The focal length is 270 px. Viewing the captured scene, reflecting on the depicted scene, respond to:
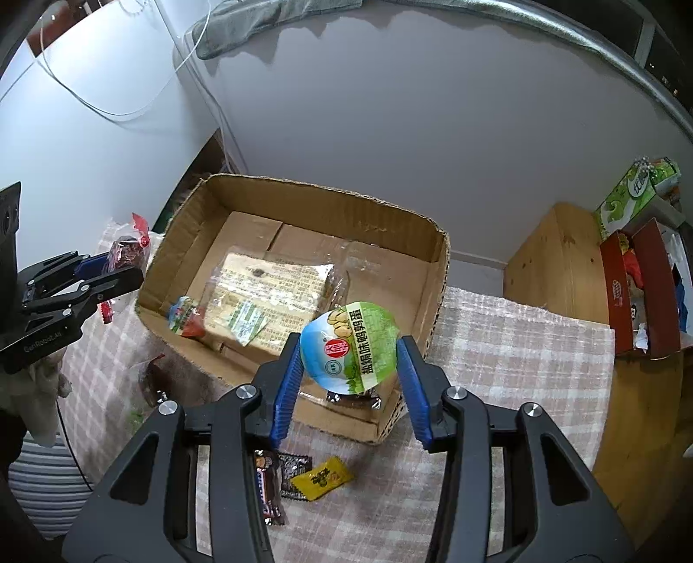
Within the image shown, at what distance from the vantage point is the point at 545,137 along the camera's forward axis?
0.403 m

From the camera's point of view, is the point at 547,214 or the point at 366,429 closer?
the point at 366,429

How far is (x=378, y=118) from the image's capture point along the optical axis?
20.52 inches

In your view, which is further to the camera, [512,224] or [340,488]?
[512,224]

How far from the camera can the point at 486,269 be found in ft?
3.057

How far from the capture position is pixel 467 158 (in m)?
0.548

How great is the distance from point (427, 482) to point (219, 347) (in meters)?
0.231

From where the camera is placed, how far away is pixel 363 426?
17.6cm

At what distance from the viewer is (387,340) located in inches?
4.55

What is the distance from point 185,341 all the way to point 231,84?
609 millimetres

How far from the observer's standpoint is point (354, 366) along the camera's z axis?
0.109 m

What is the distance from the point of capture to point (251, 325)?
0.676ft

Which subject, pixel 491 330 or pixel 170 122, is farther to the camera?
pixel 170 122

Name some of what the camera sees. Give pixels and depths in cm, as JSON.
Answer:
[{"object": "small red-blue snack", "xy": [186, 314], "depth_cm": 23.0}, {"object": "large cracker packet", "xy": [269, 290], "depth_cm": 21.5}, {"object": "round blue-green snack pack", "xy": [351, 342], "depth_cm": 11.0}, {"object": "yellow packet", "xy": [323, 477], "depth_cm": 17.6}, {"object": "wooden cabinet", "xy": [559, 256], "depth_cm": 51.2}]

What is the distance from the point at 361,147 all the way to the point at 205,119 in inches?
17.28

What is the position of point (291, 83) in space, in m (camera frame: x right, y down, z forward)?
(-0.124, -0.422, 0.475)

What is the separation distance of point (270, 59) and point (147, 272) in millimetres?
502

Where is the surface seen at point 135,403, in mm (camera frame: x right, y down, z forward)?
(-262, 161, 222)
